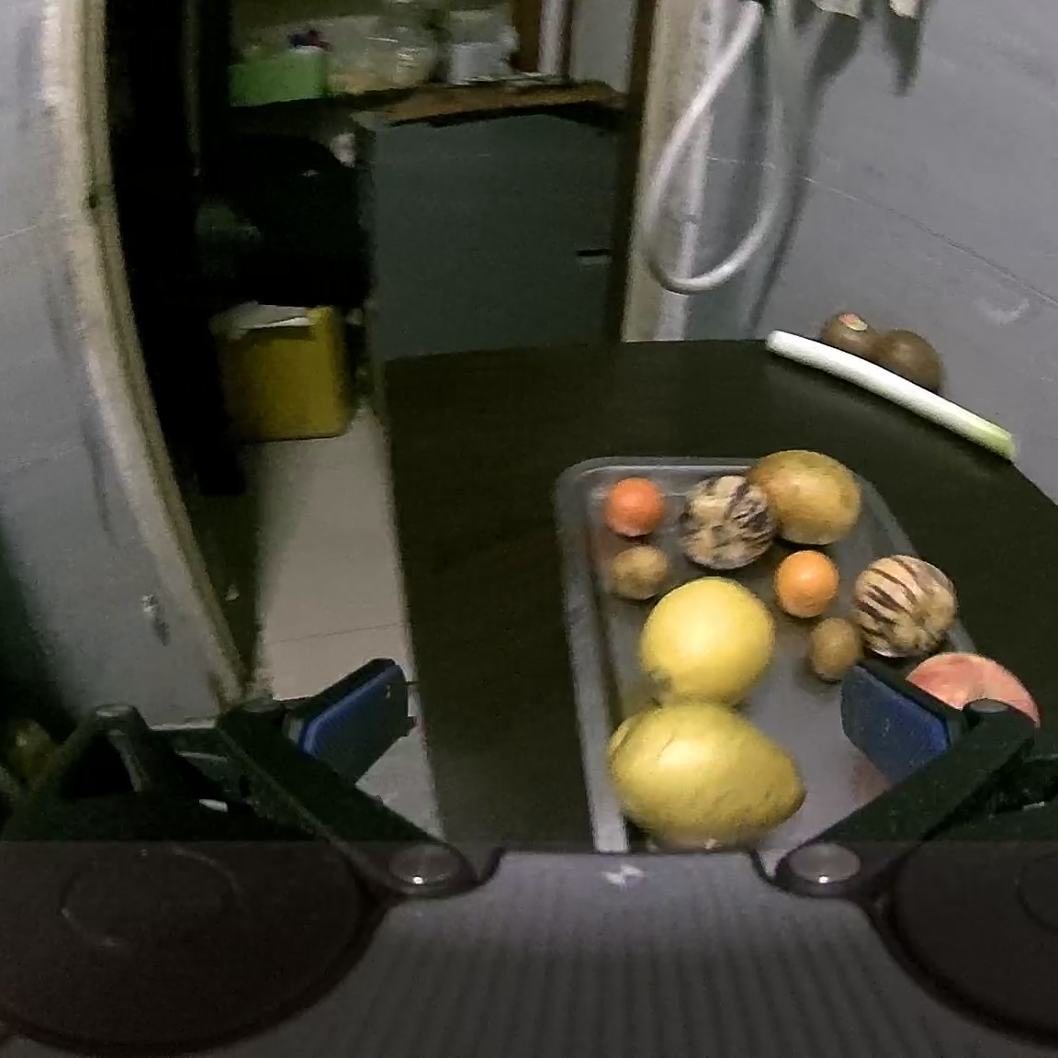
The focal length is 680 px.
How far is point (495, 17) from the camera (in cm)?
157.0
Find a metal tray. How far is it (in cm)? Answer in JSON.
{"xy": [793, 707], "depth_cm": 30.7}
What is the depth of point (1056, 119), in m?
0.40
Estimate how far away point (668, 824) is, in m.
0.22
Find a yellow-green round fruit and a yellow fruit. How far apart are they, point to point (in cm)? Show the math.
Yellow-green round fruit: pixel (707, 636), depth ≈ 27.4 cm
Yellow fruit: pixel (814, 496), depth ≈ 36.9 cm
Difference in the image plane ≈ 9.1 cm
Depth difference = 36.9 - 27.4 = 9.5 cm
Total distance = sqrt(difference in the image plane^2 + depth difference^2) = sqrt(9.1^2 + 9.5^2) = 13.2 cm
